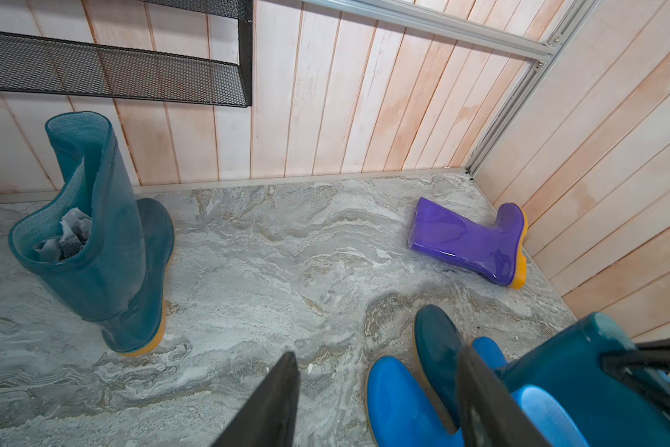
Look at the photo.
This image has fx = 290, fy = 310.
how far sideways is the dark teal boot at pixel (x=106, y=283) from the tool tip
235mm left or so.
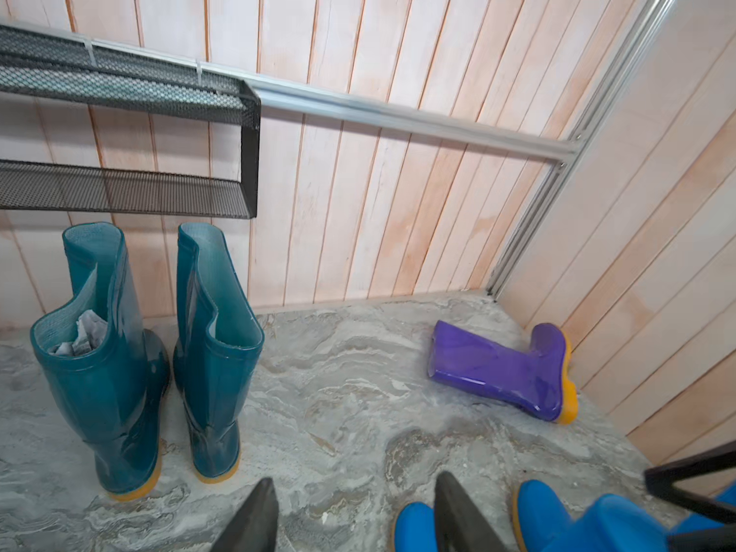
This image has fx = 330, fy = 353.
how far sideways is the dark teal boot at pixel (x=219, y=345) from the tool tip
101mm left or so.
